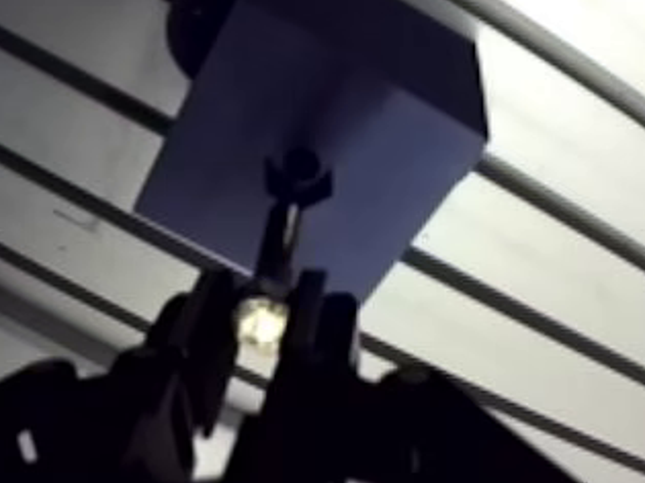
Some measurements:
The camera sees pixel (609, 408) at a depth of 347 mm.
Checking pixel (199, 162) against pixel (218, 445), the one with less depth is pixel (199, 162).
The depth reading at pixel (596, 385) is 340 mm.
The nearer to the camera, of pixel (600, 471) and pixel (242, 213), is pixel (242, 213).
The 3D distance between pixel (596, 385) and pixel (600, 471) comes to 67 mm.
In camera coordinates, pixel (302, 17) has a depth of 195 mm.
